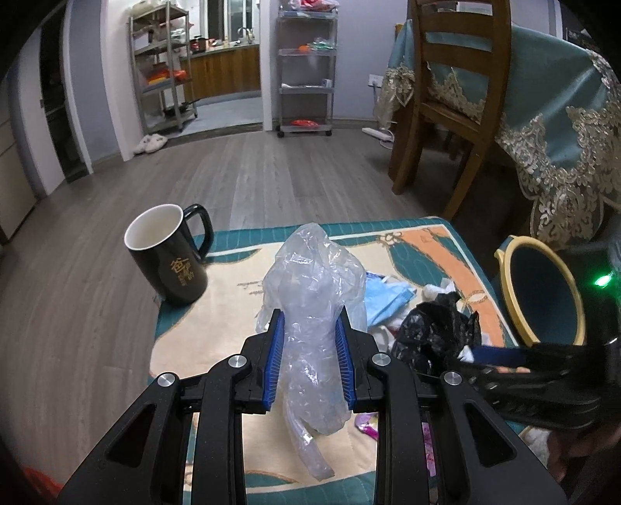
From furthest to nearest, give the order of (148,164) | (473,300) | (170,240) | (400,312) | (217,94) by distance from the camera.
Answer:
(217,94) → (148,164) → (473,300) → (400,312) → (170,240)

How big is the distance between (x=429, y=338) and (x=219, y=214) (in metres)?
0.795

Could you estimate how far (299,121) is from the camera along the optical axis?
1.350m

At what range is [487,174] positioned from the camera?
119.3 centimetres

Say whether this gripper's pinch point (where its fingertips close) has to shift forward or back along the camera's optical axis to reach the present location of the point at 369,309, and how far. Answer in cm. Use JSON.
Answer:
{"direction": "forward", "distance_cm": 9.0}

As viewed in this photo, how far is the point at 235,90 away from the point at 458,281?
3.375m

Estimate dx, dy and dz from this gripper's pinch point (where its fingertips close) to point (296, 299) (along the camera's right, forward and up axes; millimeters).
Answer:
(-6, -23, 15)

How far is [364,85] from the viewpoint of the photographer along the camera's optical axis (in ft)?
4.292

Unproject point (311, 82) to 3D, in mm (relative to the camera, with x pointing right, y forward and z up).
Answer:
(-1, 1233, 1108)

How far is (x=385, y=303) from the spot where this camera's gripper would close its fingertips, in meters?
0.121

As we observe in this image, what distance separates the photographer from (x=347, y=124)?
58.59 inches

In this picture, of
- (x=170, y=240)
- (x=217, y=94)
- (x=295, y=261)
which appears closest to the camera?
(x=295, y=261)

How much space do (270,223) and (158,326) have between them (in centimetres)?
55.4

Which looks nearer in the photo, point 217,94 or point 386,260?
point 386,260

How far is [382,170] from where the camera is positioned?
1.064 meters

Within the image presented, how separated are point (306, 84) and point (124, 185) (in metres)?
1.270

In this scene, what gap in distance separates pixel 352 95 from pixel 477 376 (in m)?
1.727

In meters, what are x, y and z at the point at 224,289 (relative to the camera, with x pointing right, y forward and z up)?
(-0.119, 0.312, -0.044)

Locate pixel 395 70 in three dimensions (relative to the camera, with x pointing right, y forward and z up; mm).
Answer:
(317, 658, 702)

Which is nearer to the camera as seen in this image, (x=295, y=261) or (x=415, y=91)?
(x=295, y=261)

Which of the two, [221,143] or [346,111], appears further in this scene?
[346,111]

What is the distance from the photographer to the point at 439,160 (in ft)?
4.094

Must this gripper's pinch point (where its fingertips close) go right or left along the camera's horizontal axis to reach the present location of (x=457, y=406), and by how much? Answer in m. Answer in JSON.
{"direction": "right", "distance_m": 0.042}

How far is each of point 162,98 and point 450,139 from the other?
2715mm

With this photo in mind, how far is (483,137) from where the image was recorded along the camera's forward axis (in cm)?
43.8

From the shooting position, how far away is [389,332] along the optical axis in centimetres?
23.1

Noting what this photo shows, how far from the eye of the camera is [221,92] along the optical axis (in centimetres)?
247.8
